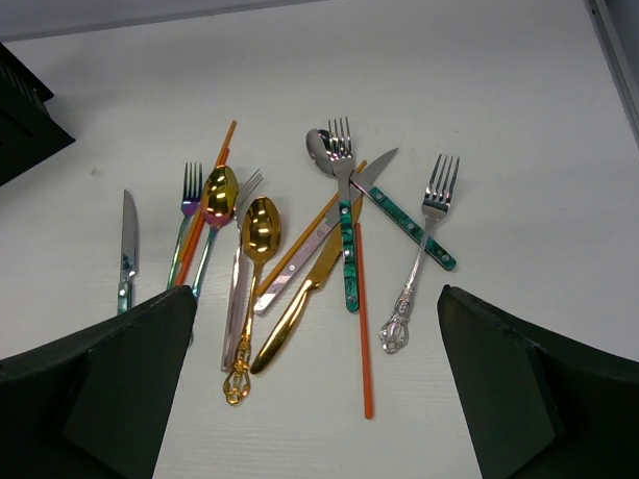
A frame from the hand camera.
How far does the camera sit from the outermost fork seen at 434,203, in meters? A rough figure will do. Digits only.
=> 0.41
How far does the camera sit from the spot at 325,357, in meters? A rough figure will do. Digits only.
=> 0.38
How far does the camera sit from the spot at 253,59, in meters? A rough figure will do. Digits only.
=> 0.54
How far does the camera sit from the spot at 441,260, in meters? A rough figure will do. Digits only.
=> 0.39
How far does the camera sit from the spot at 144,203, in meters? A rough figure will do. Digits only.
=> 0.47
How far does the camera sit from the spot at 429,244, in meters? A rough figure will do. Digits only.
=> 0.40
